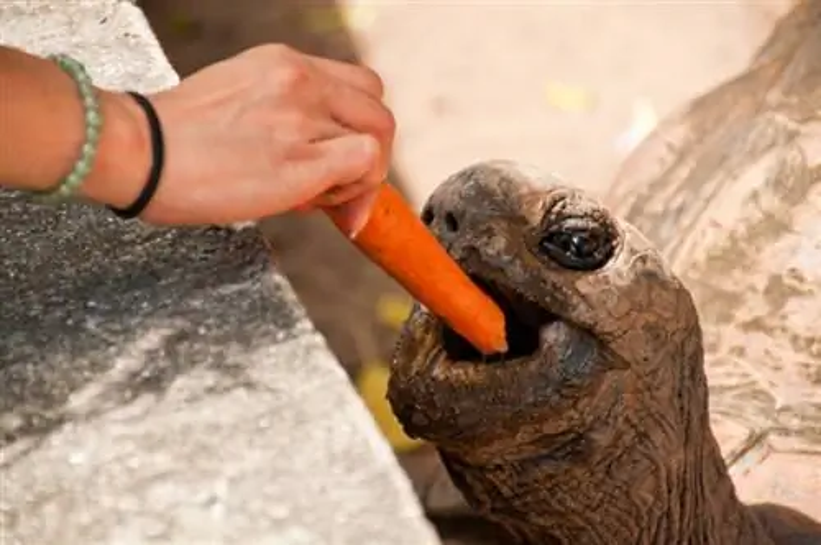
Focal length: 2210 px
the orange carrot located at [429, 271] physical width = 2.5cm.
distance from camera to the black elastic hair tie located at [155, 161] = 91.4cm.
